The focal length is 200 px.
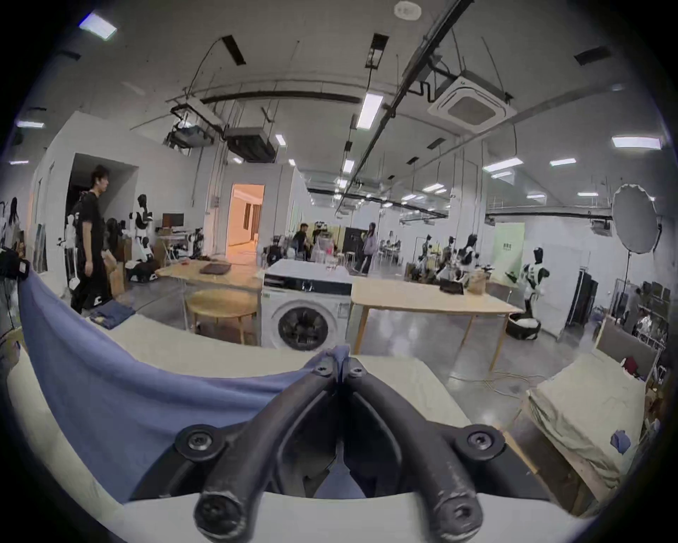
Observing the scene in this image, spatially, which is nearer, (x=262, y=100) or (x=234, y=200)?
(x=262, y=100)

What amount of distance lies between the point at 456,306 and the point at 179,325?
2779 mm

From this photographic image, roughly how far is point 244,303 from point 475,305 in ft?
6.682

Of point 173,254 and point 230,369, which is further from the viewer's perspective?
point 173,254

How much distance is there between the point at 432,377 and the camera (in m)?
0.790

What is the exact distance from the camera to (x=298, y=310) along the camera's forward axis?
1.306m

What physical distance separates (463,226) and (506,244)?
1.953m

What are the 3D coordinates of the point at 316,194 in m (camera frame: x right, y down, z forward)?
(-0.880, -3.071, 7.663)

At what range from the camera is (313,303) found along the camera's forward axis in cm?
126.2

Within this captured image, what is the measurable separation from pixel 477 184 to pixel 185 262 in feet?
24.342

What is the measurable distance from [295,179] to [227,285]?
5.764m

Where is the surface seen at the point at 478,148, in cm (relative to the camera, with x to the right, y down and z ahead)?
(465.4, -409.8, 478.2)

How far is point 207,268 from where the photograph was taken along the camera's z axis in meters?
1.440

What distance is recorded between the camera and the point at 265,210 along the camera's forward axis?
5.700m

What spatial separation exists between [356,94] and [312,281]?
13.314ft

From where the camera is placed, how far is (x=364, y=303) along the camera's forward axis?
4.083 feet

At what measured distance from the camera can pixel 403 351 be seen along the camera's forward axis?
2.098 meters

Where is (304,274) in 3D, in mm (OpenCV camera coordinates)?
(-227, 22, 1318)

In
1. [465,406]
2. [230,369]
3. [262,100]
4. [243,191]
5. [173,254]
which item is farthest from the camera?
[243,191]

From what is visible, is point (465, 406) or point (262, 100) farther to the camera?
point (262, 100)

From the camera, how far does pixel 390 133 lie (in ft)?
19.278

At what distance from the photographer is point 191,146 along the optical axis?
4080 mm

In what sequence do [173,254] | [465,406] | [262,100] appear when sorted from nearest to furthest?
1. [465,406]
2. [173,254]
3. [262,100]
